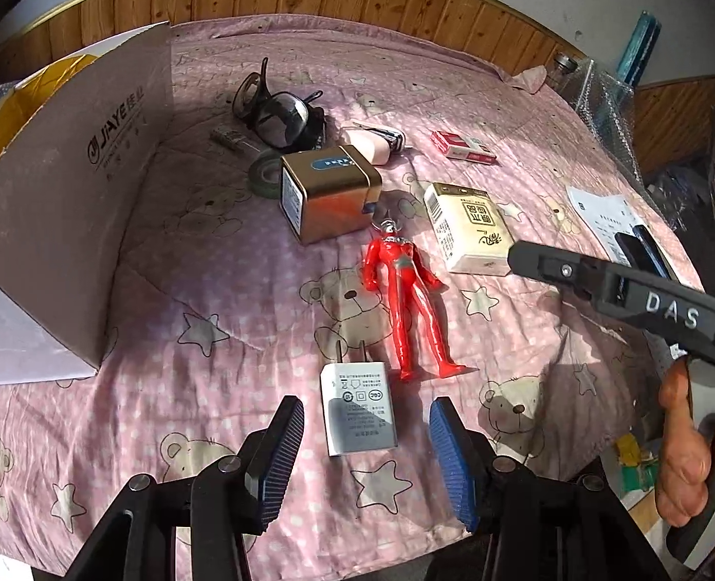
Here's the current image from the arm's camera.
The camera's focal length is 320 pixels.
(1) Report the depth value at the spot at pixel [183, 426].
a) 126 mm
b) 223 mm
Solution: a
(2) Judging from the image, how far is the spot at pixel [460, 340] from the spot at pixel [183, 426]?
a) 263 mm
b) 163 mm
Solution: b
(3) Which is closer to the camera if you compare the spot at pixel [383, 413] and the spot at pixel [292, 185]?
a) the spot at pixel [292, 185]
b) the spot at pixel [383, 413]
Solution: b
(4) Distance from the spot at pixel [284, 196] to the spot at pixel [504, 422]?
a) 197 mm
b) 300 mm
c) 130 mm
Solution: a
